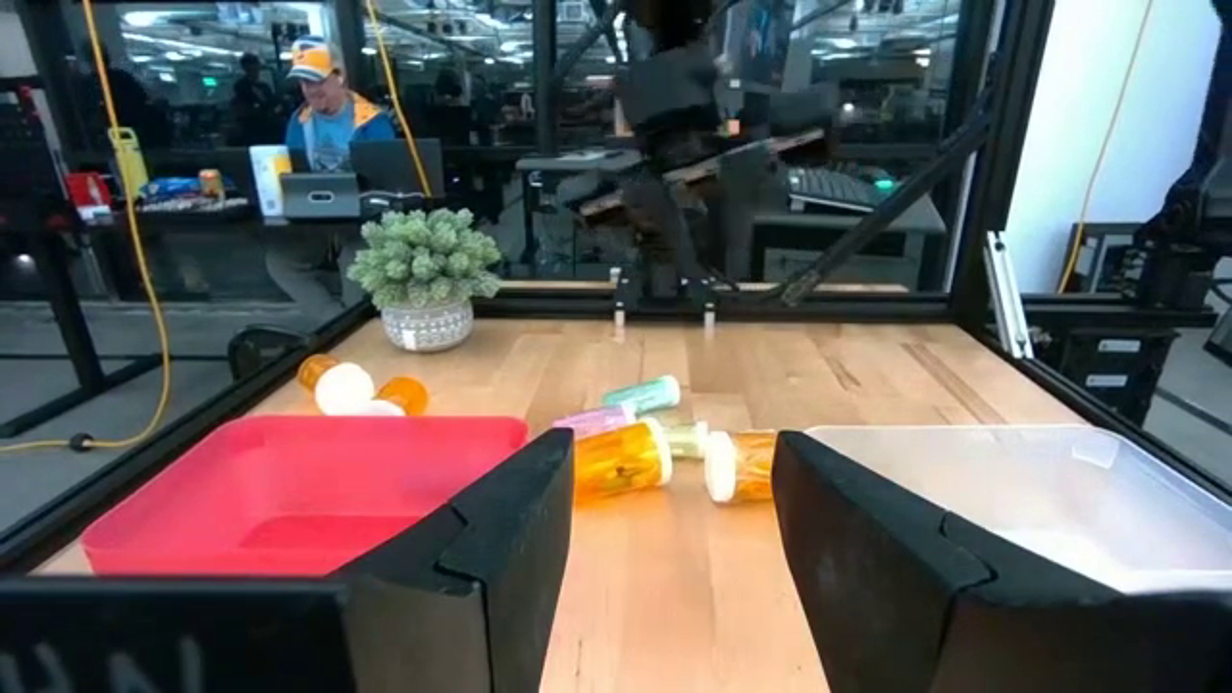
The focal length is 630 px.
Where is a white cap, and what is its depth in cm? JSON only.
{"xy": [720, 449], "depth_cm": 40.6}
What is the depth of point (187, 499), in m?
0.330
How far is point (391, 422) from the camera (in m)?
0.377
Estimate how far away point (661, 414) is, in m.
0.532
